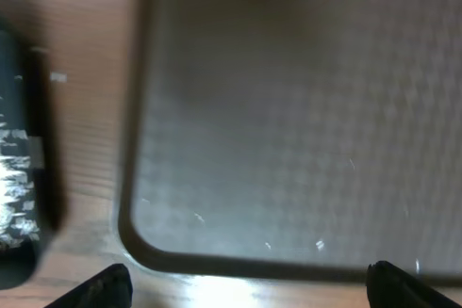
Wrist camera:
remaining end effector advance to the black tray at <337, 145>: 186 millimetres
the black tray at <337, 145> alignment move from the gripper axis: right 78 millimetres; down 29 millimetres
